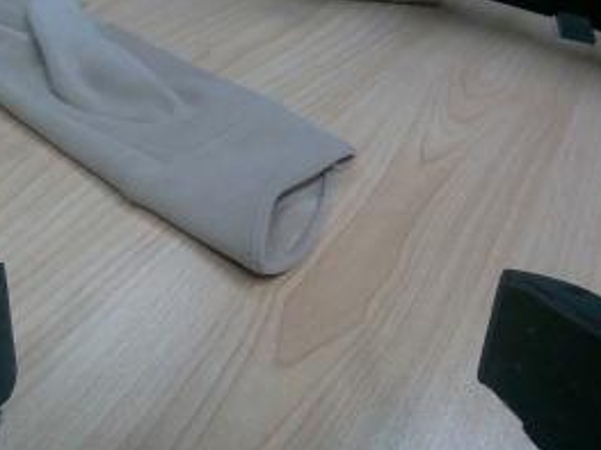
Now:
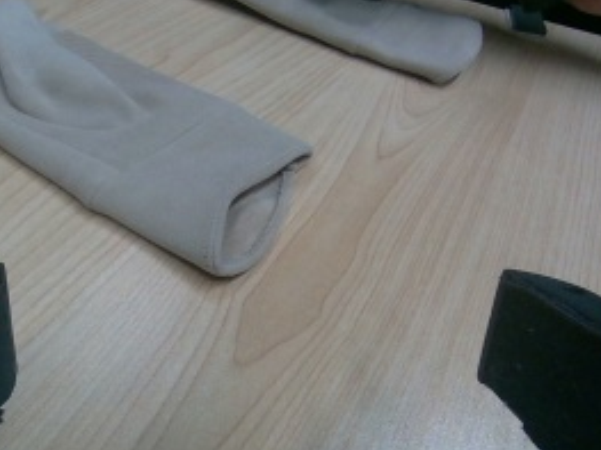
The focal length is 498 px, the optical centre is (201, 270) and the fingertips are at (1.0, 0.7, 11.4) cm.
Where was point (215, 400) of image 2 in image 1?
[258, 399]
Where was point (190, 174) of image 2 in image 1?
[233, 170]
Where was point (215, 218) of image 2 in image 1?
[259, 215]
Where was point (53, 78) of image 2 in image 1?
[97, 70]
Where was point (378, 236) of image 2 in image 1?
[422, 241]
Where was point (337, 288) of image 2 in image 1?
[380, 292]
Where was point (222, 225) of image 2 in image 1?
[266, 223]
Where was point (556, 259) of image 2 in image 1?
out of view
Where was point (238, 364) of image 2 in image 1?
[280, 364]
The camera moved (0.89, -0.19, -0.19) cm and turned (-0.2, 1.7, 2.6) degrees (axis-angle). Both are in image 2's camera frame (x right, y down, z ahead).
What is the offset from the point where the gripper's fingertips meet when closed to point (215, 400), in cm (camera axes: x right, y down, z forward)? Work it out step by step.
Same point in image 1: (258, 399)
Lens distortion: small
Corrected for the turn = (258, 399) rotated by (0.2, -1.7, -2.6) degrees = (249, 394)
Disparity in x = 249 - 215 = 34 px
Pixels from centre = 249 - 201 = 48 px
Depth = (focal length * move right - pixels from centre * move ahead) / disparity = (498 * 0.89 - 48 * (-0.19)) / 34 = (443.22 - (-9.12)) / 34 = 452.34 / 34 = 13.3 cm
Right of the camera = (x - centre x) * depth / focal length = (215 - 201) * 13.3 / 498 = 0.4 cm
Down from the camera = (y - centre y) * depth / focal length = (400 - 270) * 13.3 / 498 = 3.5 cm
Offset = (right, down, depth) - fingertips = (0.4, 3.5, 13.3) - (1.0, 0.7, 11.4) = (-0.6, 2.8, 1.9) cm
Would the fingertips close on that exact spot? no
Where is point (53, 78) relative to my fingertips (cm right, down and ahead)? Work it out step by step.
Same point in image 1: (97, 70)
Lens distortion: small
Corrected for the turn = (97, 70) rotated by (0.2, -1.7, -2.6) degrees = (72, 72)
Disparity in x = 72 - 53 = 19 px
Pixels from centre = 72 - 201 = -129 px
Depth = (focal length * move right - pixels from centre * move ahead) / disparity = (498 * 0.89 - (-129) * (-0.19)) / 19 = (443.22 - 24.51) / 19 = 418.71 / 19 = 22.0 cm
Right of the camera = (x - centre x) * depth / focal length = (53 - 201) * 22.0 / 498 = -6.5 cm
Down from the camera = (y - centre y) * depth / focal length = (78 - 270) * 22.0 / 498 = -8.5 cm
Offset = (right, down, depth) - fingertips = (-6.5, -8.5, 22.0) - (1.0, 0.7, 11.4) = (-7.5, -9.2, 10.6) cm
Would the fingertips close on that exact spot? no
